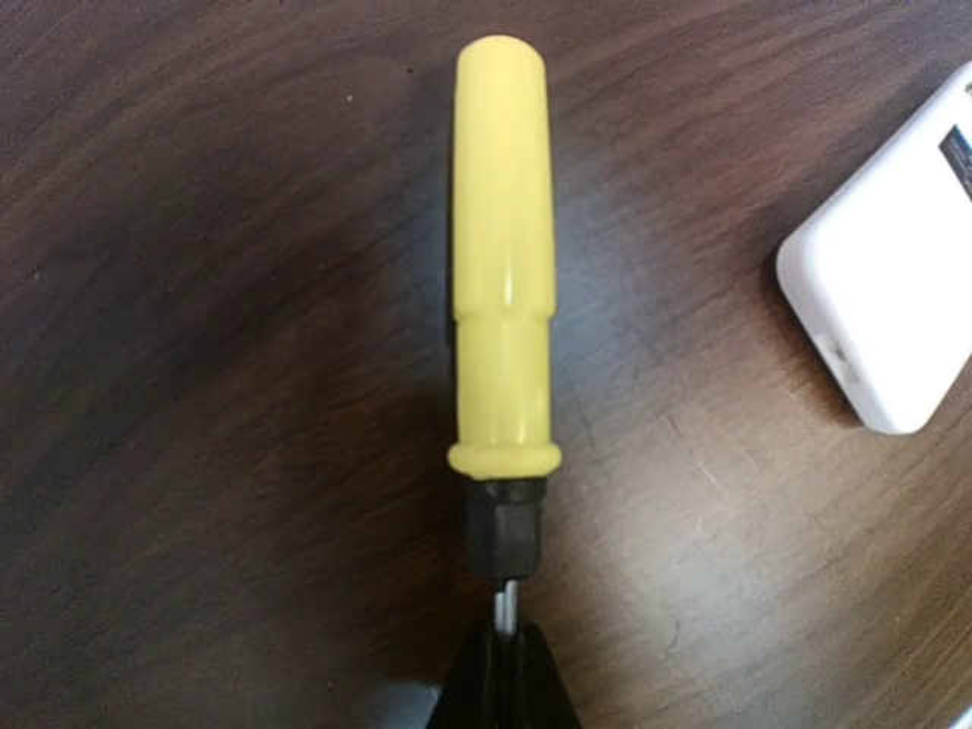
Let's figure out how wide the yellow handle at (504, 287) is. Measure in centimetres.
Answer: About 1.6 cm, judging by the image.
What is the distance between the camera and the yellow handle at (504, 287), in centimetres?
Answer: Depth: 7.8 cm.
